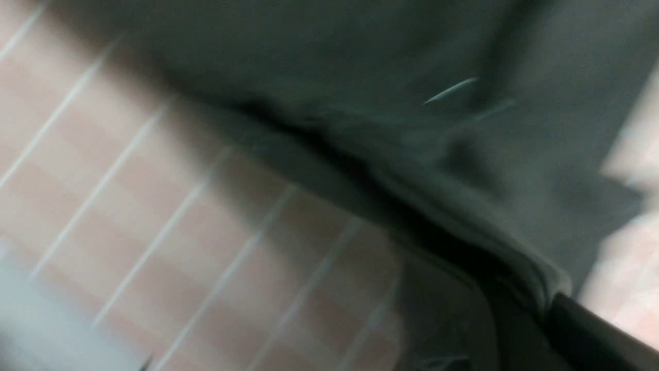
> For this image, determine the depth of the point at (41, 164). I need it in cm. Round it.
29 centimeters
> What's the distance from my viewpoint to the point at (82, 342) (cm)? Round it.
29 centimeters
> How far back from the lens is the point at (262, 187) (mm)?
302 millimeters
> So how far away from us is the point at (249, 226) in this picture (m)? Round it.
0.30 meters
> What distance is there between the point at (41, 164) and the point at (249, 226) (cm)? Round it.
13 centimeters
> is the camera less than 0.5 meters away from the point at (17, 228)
yes
